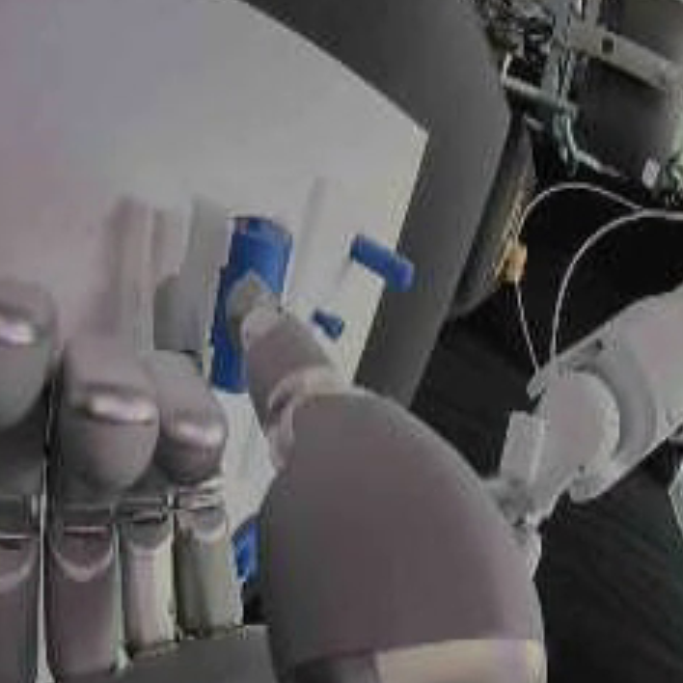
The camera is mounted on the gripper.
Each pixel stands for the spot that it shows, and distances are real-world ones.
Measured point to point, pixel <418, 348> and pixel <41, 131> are 590 millimetres apart.
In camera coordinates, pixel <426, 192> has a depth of 395 millimetres.
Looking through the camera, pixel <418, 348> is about 634 millimetres away.
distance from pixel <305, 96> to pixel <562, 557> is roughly 1720 millimetres
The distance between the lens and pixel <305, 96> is 182 millimetres.
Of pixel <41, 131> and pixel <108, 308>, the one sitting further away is pixel <108, 308>.
